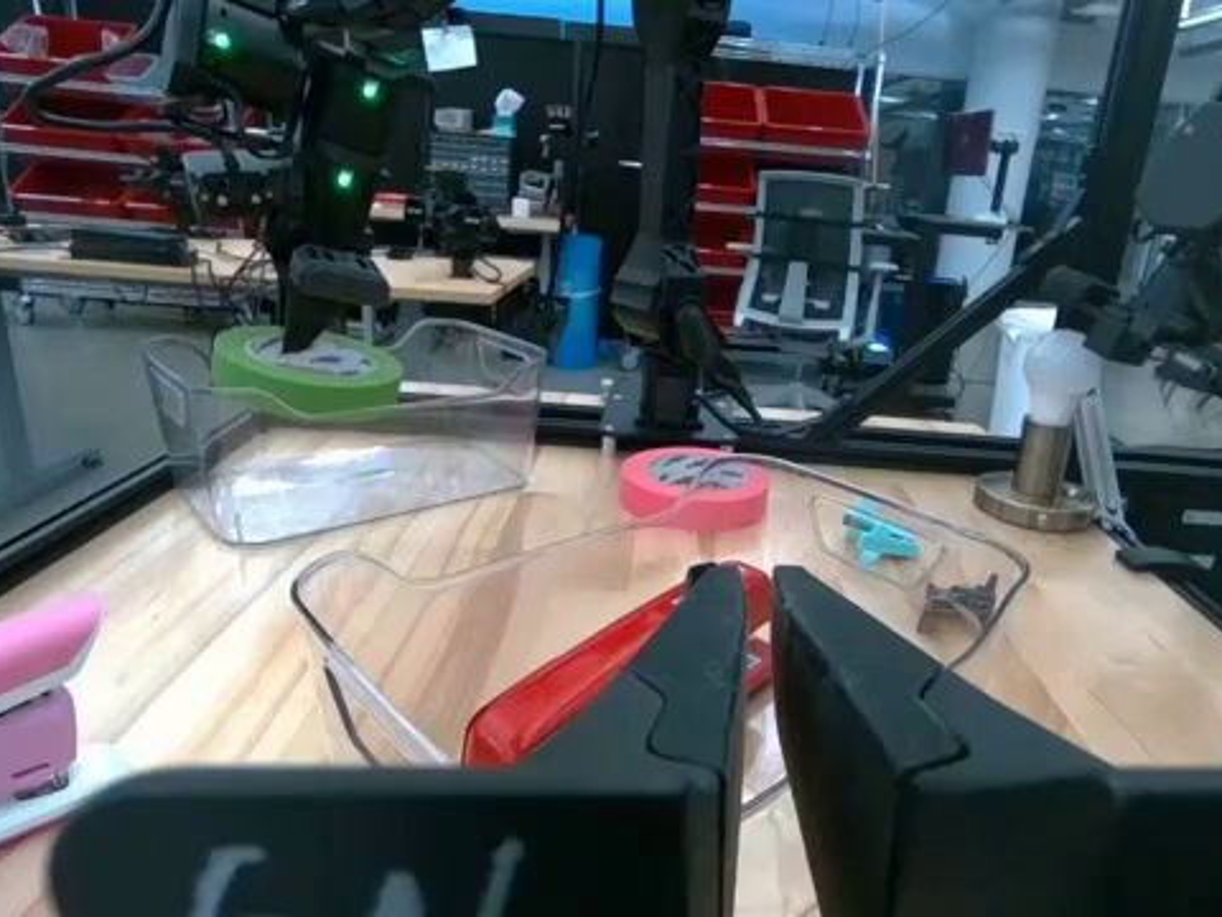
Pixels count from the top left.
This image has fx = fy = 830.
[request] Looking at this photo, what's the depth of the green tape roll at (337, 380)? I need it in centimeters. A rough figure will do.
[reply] About 54 cm from the camera.
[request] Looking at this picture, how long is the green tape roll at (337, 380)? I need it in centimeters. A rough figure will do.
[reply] Around 11 cm, longest side.
